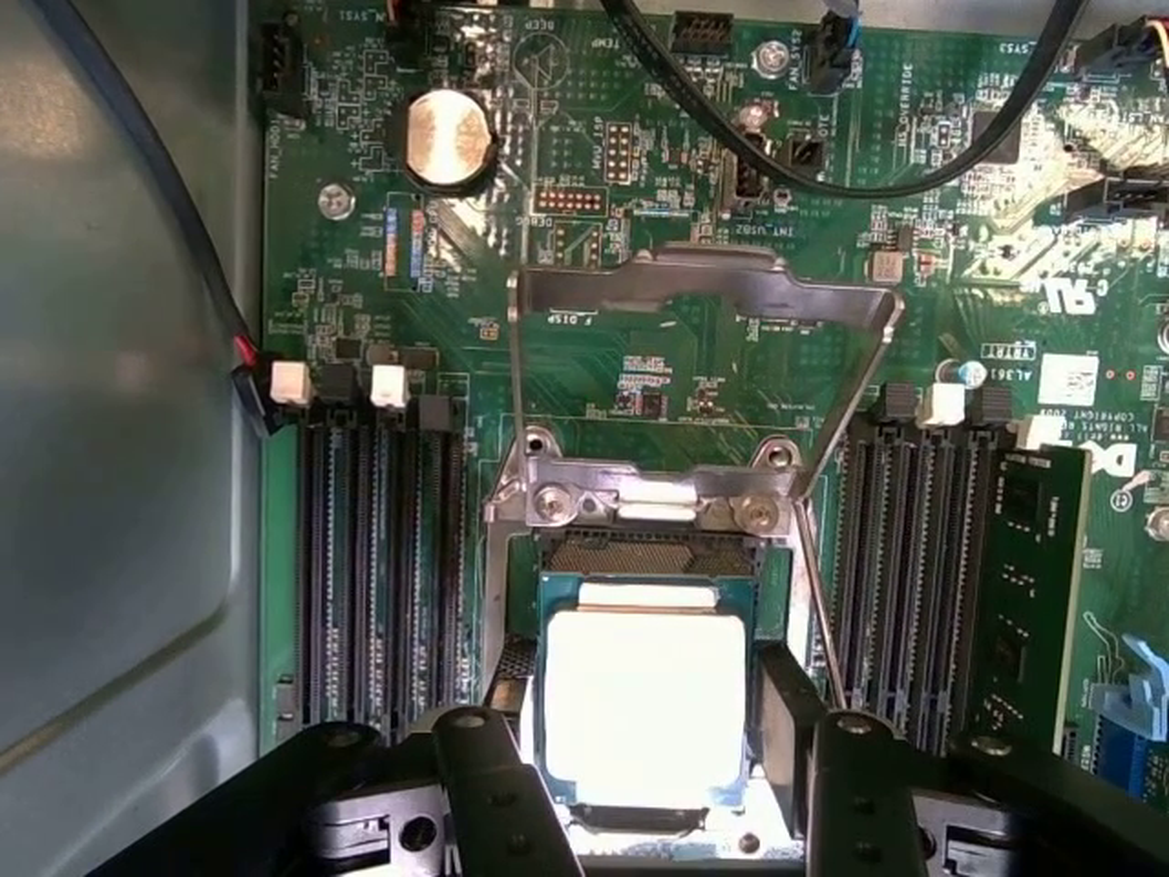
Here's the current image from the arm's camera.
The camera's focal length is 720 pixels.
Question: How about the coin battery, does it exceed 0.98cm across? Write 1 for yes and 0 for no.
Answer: 1

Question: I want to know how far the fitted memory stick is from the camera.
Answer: Estimated at 14.8cm.

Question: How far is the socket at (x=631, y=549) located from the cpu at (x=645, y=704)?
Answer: Somewhere around 3.3cm.

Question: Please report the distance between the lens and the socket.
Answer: About 15.8cm from the camera.

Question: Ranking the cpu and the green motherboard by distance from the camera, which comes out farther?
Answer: It's the green motherboard.

